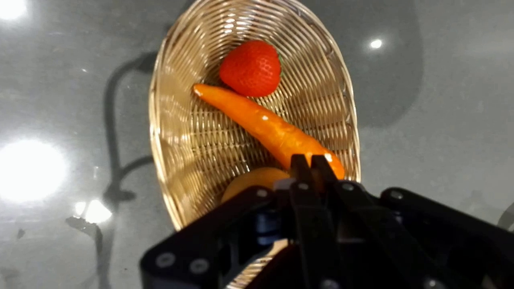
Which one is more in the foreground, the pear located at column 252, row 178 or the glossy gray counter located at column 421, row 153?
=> the pear
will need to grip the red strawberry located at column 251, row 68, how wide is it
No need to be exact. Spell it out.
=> forty-seven millimetres
